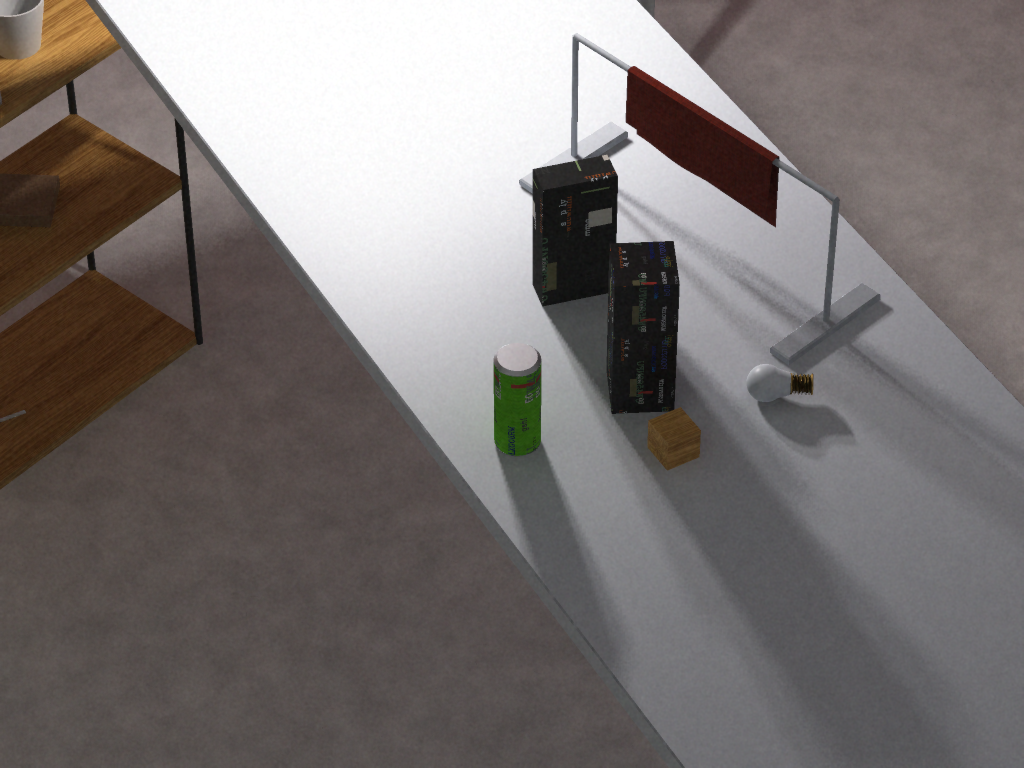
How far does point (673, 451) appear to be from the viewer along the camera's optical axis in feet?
12.38

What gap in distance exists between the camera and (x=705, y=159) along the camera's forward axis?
12.960ft

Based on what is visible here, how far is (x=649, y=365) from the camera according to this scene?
3803 millimetres

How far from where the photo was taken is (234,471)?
5.00 m

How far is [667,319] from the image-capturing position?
3.75 metres

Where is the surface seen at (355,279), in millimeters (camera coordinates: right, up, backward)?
(-187, 125, -4020)

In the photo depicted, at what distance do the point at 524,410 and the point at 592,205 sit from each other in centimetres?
28.7

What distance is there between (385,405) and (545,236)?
4.030 ft

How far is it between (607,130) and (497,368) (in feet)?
1.90

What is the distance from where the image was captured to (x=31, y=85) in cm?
462.2

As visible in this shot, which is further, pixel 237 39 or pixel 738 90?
pixel 738 90

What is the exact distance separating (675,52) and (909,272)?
1094mm

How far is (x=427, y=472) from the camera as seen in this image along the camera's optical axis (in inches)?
196.65

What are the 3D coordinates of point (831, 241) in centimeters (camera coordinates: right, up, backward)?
(36.6, 16.3, -385.9)

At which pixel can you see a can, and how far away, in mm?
[517,399], 3738 mm

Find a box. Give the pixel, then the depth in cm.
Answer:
[642,326], 376.1 cm

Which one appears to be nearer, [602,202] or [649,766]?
[602,202]

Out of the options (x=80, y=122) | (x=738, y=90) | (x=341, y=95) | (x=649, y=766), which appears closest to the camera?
(x=341, y=95)

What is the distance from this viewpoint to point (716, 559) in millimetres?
3692
